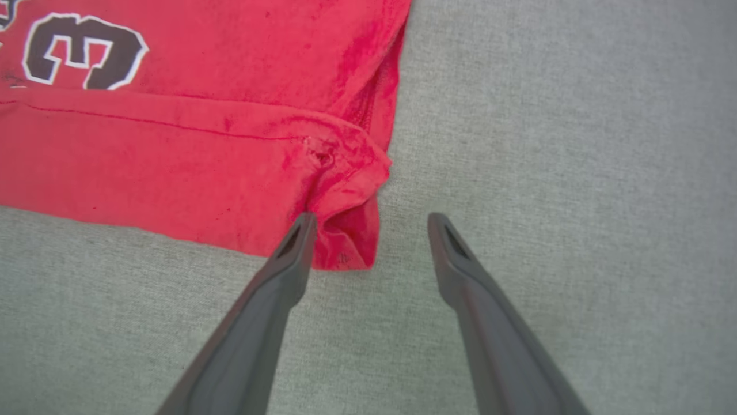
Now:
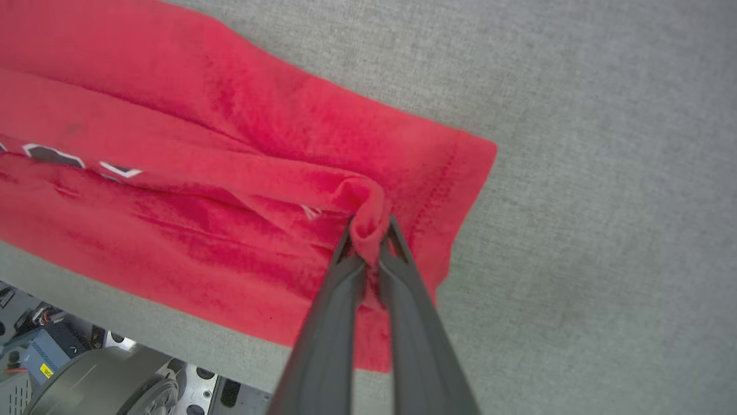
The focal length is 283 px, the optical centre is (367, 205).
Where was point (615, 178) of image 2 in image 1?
[562, 242]
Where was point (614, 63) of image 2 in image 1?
[536, 147]
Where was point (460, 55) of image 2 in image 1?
[407, 158]
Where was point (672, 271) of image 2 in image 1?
[638, 317]
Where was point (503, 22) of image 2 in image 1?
[438, 127]
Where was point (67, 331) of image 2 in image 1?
out of view
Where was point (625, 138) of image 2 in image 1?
[561, 206]
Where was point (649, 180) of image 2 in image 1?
[592, 238]
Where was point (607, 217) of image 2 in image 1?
[565, 278]
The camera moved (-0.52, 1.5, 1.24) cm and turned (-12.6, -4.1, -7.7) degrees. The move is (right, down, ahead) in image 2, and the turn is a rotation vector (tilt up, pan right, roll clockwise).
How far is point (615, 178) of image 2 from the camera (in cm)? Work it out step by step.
Match in image 1: (562, 242)
Lens distortion: too large to triangulate
Depth by eye ≈ 13.0 cm
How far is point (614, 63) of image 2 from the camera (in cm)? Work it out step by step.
Match in image 1: (536, 147)
Lens distortion: too large to triangulate
Depth by eye ≈ 12.5 cm
